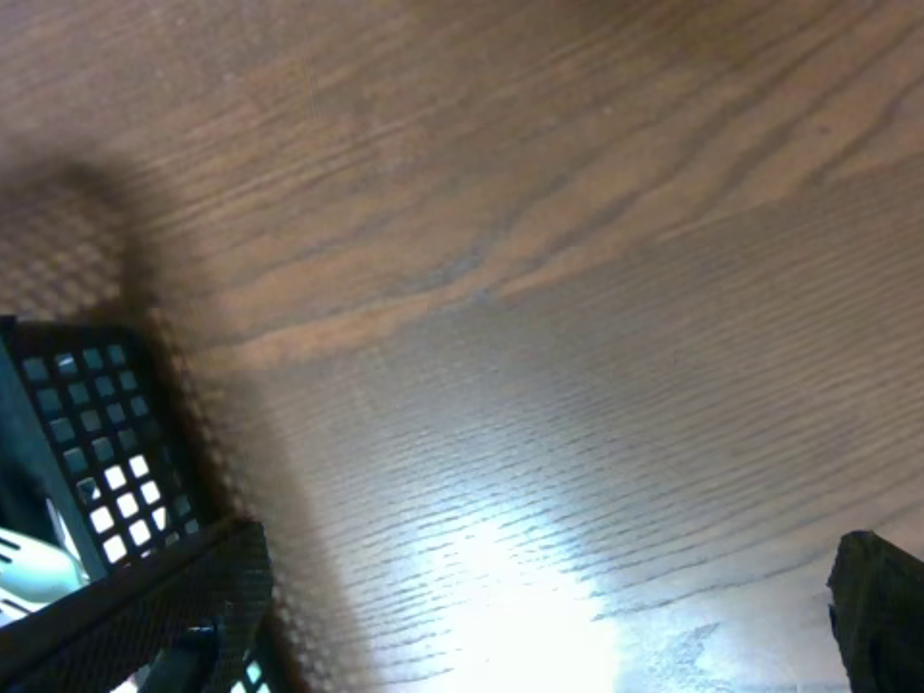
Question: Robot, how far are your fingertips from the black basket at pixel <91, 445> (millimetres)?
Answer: 224

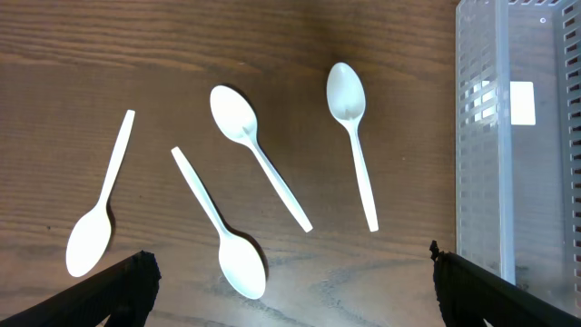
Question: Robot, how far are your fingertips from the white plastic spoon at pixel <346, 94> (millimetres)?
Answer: 230

